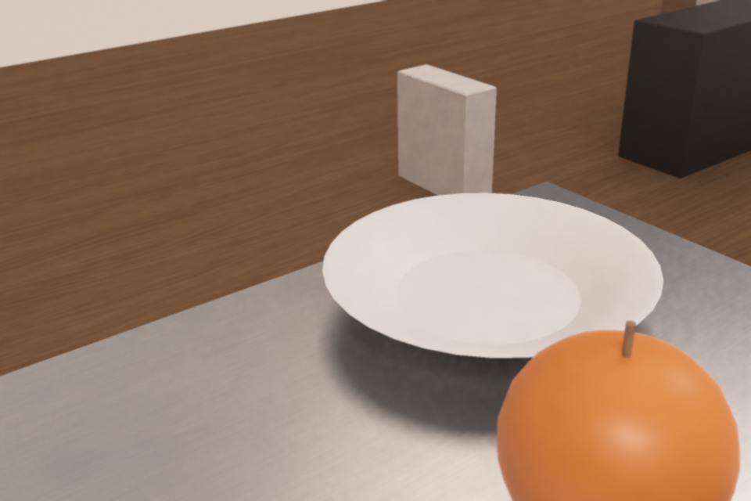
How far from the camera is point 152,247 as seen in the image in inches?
94.91

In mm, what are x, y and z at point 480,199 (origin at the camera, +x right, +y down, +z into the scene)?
(52, -25, 408)

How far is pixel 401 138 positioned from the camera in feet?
9.02

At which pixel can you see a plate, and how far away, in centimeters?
(490,273), 37.3 centimeters

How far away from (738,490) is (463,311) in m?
0.13

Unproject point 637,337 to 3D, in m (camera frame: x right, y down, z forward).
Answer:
(0.072, 0.024, 0.229)

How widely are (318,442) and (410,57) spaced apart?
13.242 feet

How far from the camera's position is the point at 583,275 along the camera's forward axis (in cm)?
36.4

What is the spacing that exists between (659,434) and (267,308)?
195 mm

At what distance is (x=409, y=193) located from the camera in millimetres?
2704

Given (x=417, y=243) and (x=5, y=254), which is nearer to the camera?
(x=417, y=243)

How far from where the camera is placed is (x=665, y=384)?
211 millimetres

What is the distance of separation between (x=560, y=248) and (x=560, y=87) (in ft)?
11.33

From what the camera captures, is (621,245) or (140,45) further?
(140,45)

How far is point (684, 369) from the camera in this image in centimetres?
21.8

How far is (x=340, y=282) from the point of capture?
0.34m

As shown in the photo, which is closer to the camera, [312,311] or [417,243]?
[312,311]

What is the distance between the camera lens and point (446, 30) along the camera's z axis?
4.67m
